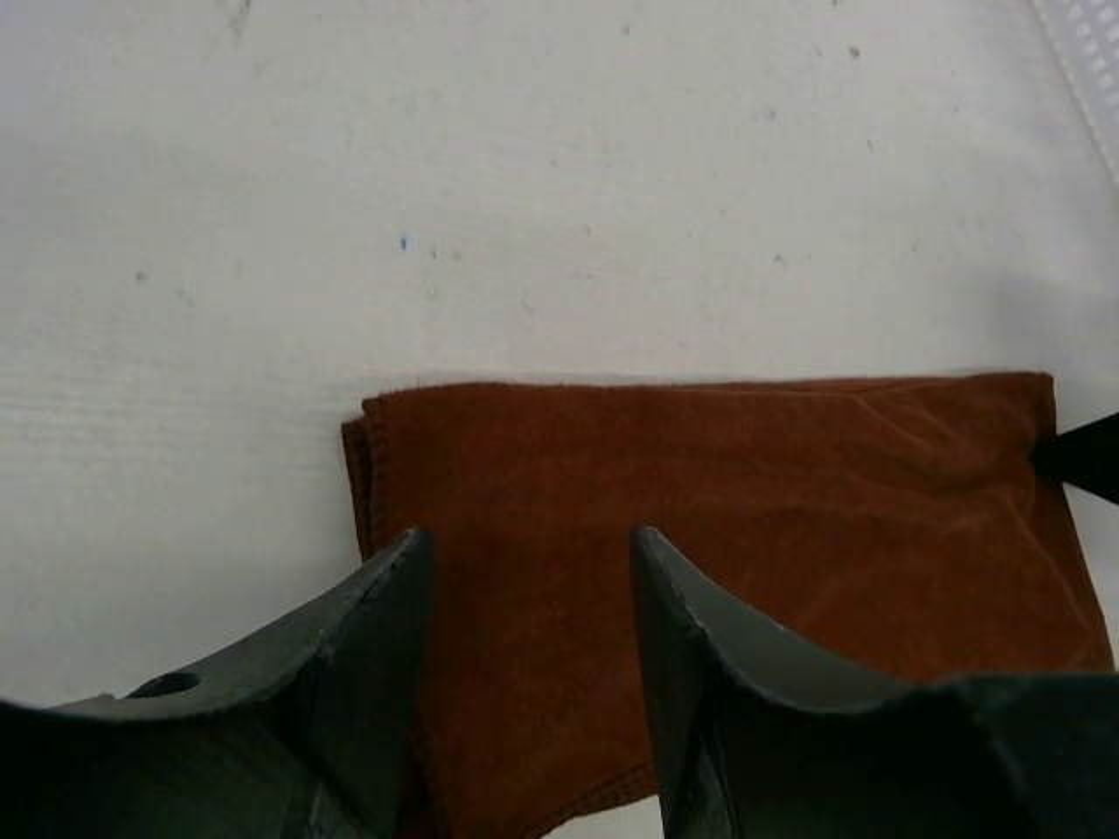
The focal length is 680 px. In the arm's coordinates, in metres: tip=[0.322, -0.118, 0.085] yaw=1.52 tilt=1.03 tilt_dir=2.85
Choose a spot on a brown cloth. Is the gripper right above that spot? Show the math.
Brown cloth: pixel (876, 511)
Where the gripper would land: (455, 532)
Error right in the image ≈ 0.174 m
Error up in the image ≈ 0.008 m
Image right, in the arm's axes = (cos(yaw), sin(yaw)) = (cos(1.52), sin(1.52)) = (0.051, 0.999)
Image up, in the arm's axes = (-sin(yaw), cos(yaw)) = (-0.999, 0.051)
Move = error right * image right + error up * image up = 0.174 * (0.051, 0.999) + 0.008 * (-0.999, 0.051) = (0.001, 0.174) m
Target = tip + move = (0.322, -0.118) + (0.001, 0.174) = (0.323, 0.056) m
Distance to move = sqrt(0.001^2 + 0.174^2) = 0.174 m
Lined up (within 0.02 m)? 0.174 >= 0.02, so no
